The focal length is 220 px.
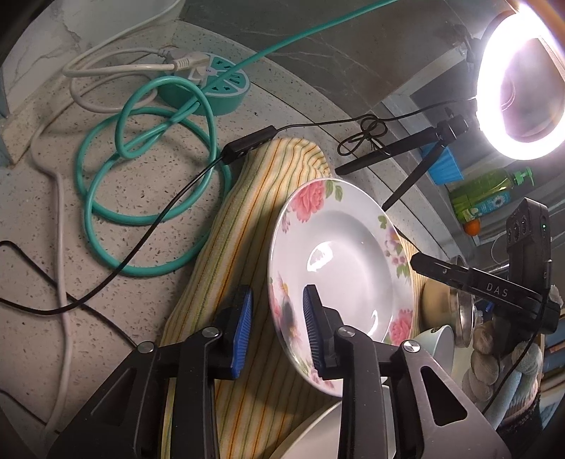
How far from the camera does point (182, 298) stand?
0.13 metres

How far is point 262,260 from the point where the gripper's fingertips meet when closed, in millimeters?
26

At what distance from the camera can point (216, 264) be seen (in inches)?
5.08

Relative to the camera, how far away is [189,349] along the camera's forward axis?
6.5 centimetres

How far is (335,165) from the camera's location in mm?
309

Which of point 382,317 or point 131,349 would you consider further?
point 382,317

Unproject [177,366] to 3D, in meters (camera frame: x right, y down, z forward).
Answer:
(-0.037, 0.048, 0.062)

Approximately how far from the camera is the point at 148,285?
13.0 cm

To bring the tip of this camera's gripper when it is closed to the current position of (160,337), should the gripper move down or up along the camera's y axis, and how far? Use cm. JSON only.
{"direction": "down", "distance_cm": 3.7}

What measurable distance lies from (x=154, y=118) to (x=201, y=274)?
16.9 cm

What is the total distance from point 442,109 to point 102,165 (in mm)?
602

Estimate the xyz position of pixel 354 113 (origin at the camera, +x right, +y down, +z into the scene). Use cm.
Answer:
(12.4, -19.9, 30.1)

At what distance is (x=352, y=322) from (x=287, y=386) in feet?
0.25

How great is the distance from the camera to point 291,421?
11.8 cm

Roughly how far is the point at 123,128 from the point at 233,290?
0.436 feet

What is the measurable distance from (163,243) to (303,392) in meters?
0.15

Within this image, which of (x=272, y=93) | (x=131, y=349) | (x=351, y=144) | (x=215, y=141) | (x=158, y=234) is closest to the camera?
(x=131, y=349)

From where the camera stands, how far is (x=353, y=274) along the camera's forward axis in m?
0.19

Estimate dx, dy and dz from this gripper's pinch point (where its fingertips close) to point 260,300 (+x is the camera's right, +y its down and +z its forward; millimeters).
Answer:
(-11, 8, 7)

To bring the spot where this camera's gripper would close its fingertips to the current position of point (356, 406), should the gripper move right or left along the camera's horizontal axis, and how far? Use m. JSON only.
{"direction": "right", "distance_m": 0.021}

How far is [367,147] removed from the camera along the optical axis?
0.34 meters

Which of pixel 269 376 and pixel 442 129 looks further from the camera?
pixel 442 129

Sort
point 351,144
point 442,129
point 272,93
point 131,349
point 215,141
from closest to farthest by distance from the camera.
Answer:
1. point 131,349
2. point 215,141
3. point 442,129
4. point 272,93
5. point 351,144

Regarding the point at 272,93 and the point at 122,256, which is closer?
the point at 122,256

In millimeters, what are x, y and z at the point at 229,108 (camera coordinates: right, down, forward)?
(-58, -148, 220)

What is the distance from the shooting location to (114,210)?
13.1 cm

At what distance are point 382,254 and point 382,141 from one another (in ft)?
0.78
